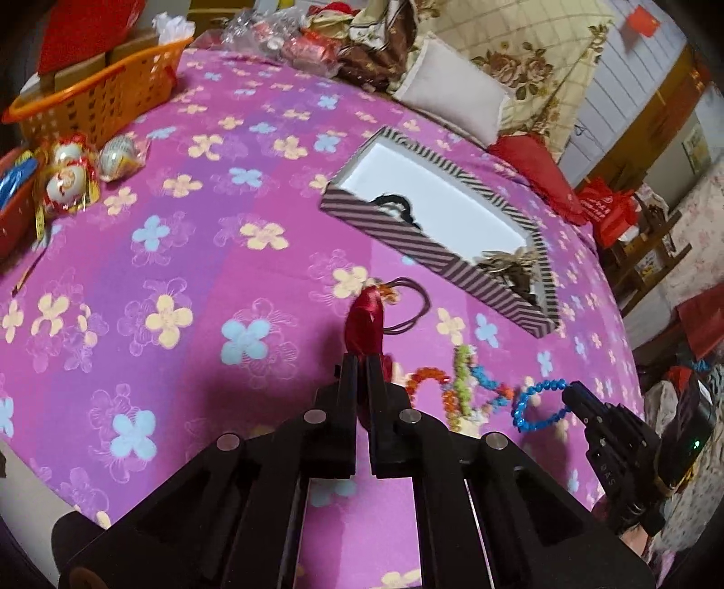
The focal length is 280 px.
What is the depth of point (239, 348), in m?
0.18
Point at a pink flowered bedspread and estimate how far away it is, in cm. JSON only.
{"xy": [179, 313], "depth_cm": 17.7}
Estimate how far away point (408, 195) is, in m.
0.36
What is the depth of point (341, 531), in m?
0.14
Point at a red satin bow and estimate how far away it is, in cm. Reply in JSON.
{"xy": [365, 317], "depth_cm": 13.5}
